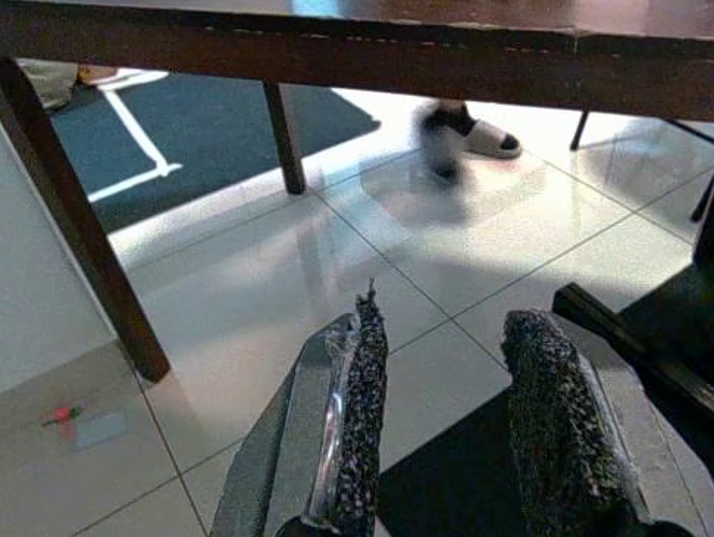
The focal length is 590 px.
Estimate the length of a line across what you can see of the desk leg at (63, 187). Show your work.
Real size ≈ 5.2 cm
Opposite edges: (43, 199), (76, 180)
Apparent size = √((76 - 43)² + (199 - 180)²) = 38 px
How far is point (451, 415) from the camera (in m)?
0.947
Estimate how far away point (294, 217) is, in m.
1.347
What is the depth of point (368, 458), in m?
0.078
